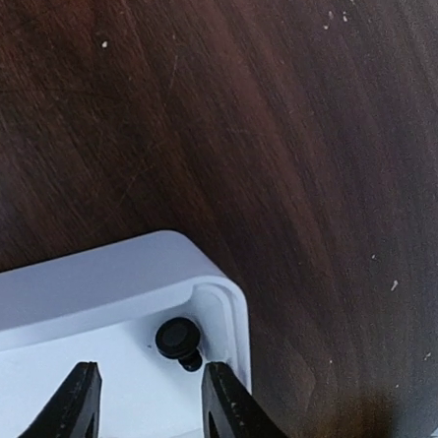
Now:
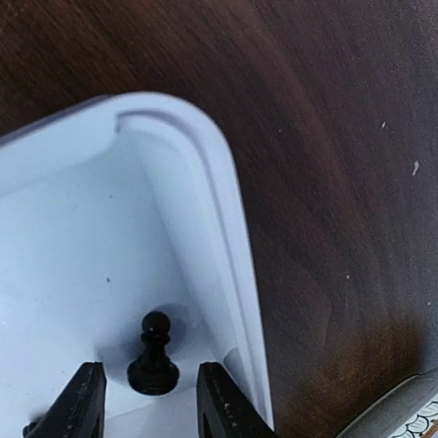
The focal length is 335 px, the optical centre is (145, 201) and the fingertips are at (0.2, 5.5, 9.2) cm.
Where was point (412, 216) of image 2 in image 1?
[388, 318]
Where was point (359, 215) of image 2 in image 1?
[345, 318]
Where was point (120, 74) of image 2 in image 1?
[208, 223]
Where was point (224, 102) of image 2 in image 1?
[268, 245]
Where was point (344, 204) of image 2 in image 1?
[335, 310]
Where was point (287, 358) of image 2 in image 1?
[277, 418]
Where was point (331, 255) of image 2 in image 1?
[320, 346]
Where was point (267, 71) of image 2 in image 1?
[299, 225]
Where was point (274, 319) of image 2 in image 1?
[272, 387]
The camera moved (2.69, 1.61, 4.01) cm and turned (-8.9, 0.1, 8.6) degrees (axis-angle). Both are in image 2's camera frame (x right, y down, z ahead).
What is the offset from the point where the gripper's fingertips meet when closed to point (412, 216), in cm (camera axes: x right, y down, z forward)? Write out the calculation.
Match in image 1: (388, 318)
Lens distortion: too large to triangulate
Depth ≈ 11.5 cm
Right of the camera ≈ 11.8 cm
Down from the camera ≈ 0.7 cm
Offset = (right, down, depth) - fingertips = (11.8, 0.7, 11.5) - (0.2, 5.5, 9.2) = (11.6, -4.8, 2.3) cm
Would closing now pinch that exact spot? no
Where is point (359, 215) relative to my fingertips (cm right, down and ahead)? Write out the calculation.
Match in image 1: (345, 318)
Lens distortion: too large to triangulate
Depth ≈ 10.6 cm
Right of the camera ≈ 7.9 cm
Down from the camera ≈ 0.5 cm
Offset = (right, down, depth) - fingertips = (7.9, 0.5, 10.6) - (0.2, 5.5, 9.2) = (7.7, -5.0, 1.4) cm
Would closing now pinch that exact spot? no
